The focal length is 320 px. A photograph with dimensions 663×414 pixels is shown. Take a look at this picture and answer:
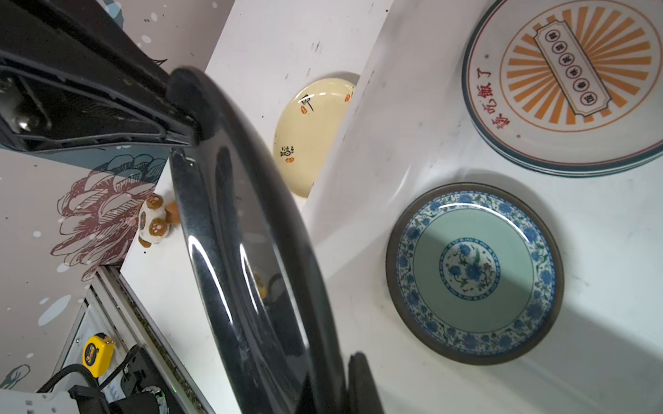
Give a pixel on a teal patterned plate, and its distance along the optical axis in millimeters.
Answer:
(473, 272), 304 millimeters

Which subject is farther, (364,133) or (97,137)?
(364,133)

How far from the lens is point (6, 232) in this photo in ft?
1.772

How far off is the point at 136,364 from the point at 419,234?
1.662 feet

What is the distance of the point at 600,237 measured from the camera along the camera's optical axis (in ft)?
0.853

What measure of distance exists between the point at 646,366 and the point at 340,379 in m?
0.294

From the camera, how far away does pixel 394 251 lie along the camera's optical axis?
336 mm

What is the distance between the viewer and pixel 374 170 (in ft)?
0.887

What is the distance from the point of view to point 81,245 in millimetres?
634

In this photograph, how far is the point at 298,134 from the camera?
44.3 centimetres

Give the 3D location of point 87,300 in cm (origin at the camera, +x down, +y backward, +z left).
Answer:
(17.7, -67.6, 49.7)

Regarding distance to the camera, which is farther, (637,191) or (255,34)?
(255,34)

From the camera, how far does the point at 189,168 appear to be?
0.508 ft

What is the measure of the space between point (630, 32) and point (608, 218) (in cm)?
14.3

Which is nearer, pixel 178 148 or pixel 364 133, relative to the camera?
pixel 178 148

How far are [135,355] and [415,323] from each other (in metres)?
0.482

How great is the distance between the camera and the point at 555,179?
0.279 meters

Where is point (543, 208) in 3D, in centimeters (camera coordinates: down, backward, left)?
(0.1, -28.3, -19.1)
